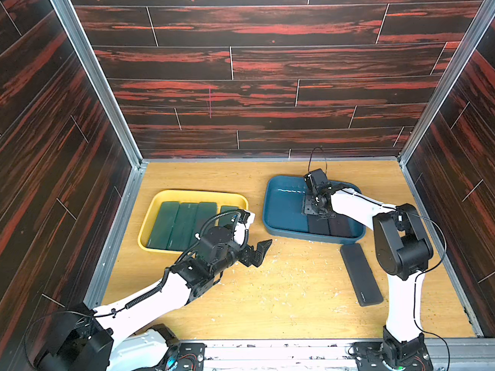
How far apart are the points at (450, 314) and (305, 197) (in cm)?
55.0
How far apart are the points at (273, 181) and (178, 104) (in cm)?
45.1
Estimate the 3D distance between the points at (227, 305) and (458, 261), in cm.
77.9
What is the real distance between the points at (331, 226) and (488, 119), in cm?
55.6
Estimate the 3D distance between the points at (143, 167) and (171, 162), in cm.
12.6
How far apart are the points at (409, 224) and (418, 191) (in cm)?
68.9
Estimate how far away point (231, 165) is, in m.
1.22
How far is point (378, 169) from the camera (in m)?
1.19
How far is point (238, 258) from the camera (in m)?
0.71
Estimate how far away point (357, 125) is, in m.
1.11
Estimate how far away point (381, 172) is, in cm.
118.5
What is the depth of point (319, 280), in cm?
88.9
